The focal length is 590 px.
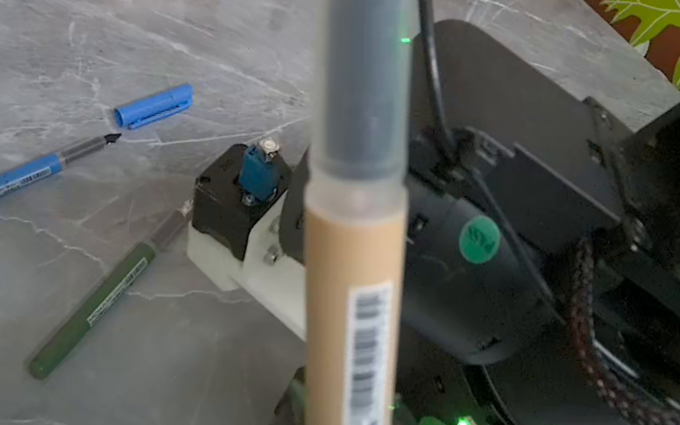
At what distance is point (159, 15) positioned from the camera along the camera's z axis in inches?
18.47

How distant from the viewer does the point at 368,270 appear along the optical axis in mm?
64

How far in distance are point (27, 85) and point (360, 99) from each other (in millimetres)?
398

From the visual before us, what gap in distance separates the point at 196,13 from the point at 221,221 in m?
0.301

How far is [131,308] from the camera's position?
329 mm

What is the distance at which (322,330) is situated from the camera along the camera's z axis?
0.225 ft

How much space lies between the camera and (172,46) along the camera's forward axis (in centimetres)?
45.1

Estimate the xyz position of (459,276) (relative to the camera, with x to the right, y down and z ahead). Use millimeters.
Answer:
(27, 13, 138)

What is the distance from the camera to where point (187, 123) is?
1.356ft

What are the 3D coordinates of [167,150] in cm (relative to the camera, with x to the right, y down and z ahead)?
(-11.6, -4.1, 39.5)

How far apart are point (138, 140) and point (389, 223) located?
36.1 centimetres

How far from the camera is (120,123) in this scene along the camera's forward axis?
388 millimetres

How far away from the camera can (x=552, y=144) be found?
0.131 m

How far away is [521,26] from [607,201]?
58.5cm

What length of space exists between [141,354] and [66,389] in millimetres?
37

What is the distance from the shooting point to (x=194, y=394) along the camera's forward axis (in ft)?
1.037

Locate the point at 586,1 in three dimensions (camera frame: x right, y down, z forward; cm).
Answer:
(33.2, -26.7, 76.0)

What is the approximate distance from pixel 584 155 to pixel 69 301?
274 mm
